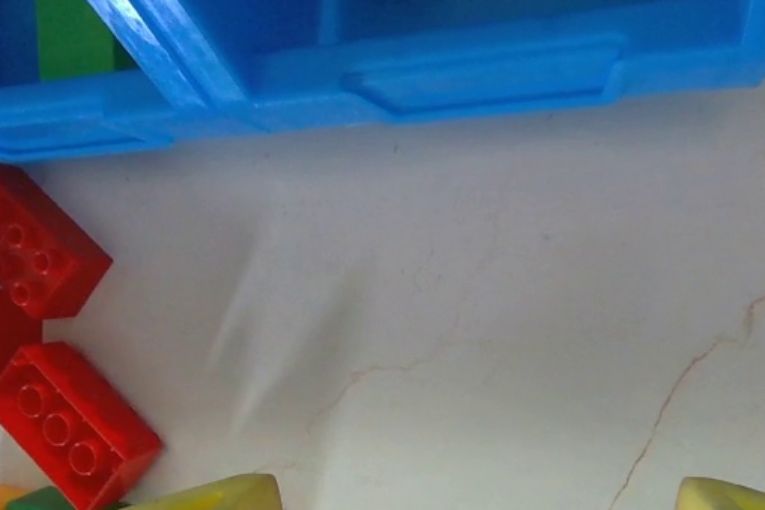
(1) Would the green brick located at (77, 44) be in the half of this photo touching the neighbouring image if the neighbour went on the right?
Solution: No
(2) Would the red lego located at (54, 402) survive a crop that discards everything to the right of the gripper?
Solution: Yes
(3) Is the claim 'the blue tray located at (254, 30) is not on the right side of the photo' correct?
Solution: Yes
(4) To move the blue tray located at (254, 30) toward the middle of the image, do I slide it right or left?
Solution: Right
